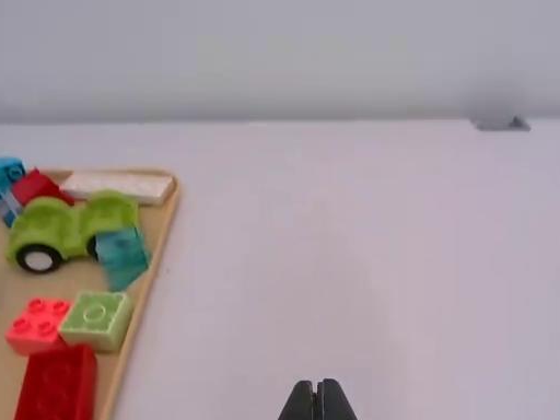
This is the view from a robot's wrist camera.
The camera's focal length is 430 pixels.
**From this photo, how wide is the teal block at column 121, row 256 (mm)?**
33 millimetres

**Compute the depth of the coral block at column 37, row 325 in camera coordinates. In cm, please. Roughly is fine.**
26 centimetres

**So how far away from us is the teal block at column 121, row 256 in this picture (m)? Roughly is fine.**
0.31 metres

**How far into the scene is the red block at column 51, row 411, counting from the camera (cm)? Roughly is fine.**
22 centimetres

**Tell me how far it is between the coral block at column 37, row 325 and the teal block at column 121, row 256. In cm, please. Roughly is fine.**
7 centimetres

